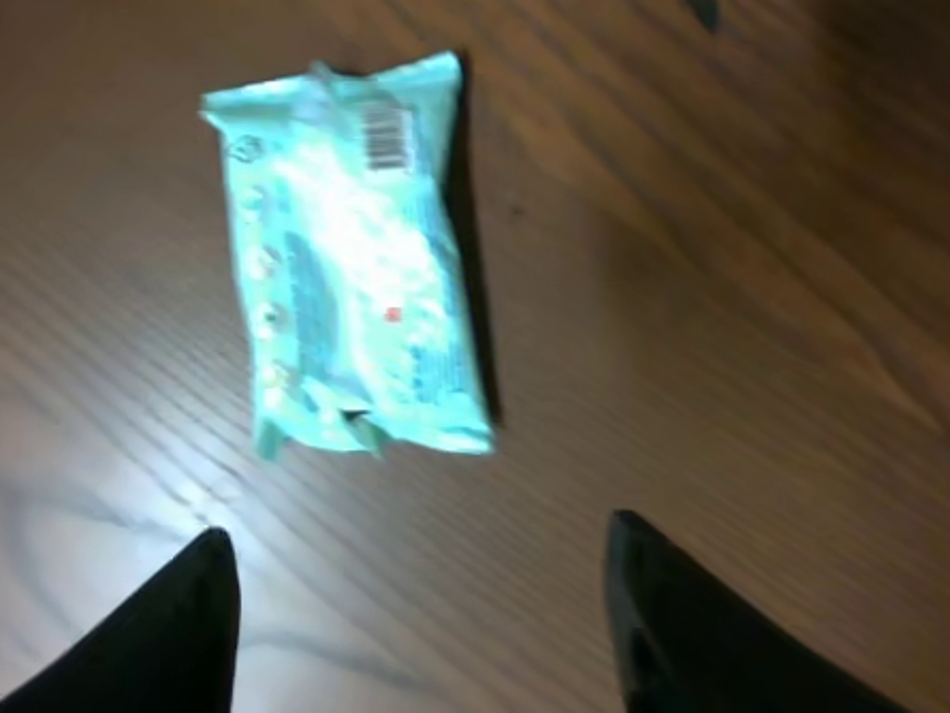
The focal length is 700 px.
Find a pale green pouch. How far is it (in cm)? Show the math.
Location: (334, 137)
Edge pixels: (329, 72), (360, 448)
Apparent span = sqrt((360 - 329)^2 + (448 - 72)^2) = 377 px
True span ≈ 12.7 cm
Depth = focal length * true span / apparent span = 700 * 12.7 / 377 = 23.6 cm
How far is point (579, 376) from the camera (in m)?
0.245
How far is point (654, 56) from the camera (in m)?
0.235
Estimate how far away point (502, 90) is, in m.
0.240
